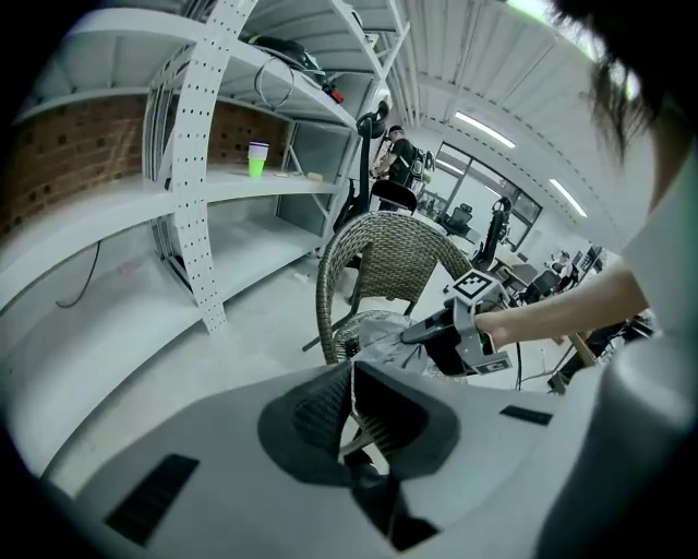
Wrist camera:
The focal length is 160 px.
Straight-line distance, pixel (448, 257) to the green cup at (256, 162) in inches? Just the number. 31.2
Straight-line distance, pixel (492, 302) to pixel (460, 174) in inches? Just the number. 205.6
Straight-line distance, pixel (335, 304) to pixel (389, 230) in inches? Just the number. 28.0
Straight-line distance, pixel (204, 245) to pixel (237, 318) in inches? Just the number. 16.8
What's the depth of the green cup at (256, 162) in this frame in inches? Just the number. 20.1
